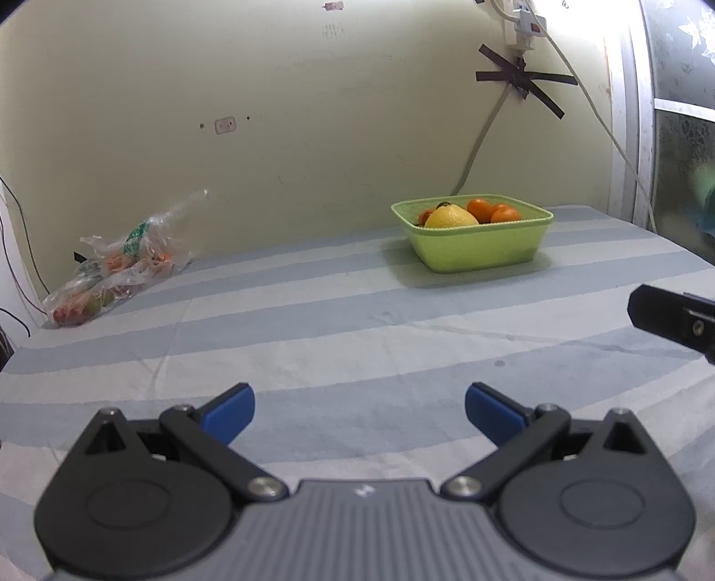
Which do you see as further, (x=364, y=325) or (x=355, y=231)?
(x=355, y=231)

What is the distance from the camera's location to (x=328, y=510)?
0.05 metres

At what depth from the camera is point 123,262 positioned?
0.47 meters

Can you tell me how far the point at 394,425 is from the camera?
194 millimetres

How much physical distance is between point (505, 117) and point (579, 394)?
1.693 feet

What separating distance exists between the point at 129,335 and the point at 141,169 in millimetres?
316

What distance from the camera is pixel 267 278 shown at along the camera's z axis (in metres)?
0.43

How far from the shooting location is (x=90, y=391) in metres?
0.25

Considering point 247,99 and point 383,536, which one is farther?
point 247,99

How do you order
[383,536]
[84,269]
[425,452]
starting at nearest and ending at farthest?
[383,536] → [425,452] → [84,269]

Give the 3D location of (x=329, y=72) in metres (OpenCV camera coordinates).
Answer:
(-0.046, -0.348, 0.454)

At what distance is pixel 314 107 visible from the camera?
47.8cm

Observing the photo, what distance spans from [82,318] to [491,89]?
30.45 inches

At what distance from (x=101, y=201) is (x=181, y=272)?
0.766 feet

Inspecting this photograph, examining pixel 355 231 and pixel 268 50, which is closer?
pixel 268 50

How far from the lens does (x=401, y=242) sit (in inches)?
19.14

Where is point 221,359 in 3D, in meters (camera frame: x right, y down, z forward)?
(-0.121, 0.060, 0.277)

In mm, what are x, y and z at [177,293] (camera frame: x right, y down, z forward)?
(-254, 2, 427)

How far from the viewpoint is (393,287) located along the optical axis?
13.91 inches

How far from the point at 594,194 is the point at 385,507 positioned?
2.575 feet

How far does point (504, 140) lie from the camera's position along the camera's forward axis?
0.53 m

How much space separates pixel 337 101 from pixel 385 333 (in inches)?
15.59

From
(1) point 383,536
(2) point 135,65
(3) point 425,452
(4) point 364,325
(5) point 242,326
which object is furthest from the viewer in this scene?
(2) point 135,65
